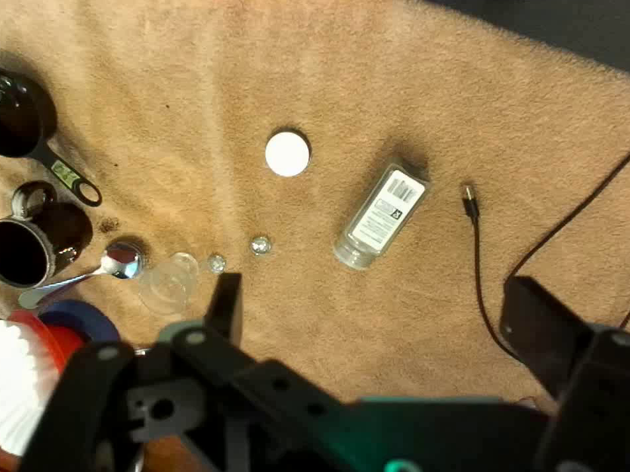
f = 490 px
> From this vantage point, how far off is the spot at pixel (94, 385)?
3.7 in
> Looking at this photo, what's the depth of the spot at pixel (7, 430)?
20.1 in
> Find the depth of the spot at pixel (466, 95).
16.8 in
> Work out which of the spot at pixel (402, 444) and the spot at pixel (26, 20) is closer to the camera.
the spot at pixel (402, 444)
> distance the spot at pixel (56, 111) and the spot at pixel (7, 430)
13.8 in
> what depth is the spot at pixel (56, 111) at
19.2 in
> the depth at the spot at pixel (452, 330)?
19.9 in
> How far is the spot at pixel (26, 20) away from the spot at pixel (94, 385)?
19.7 in
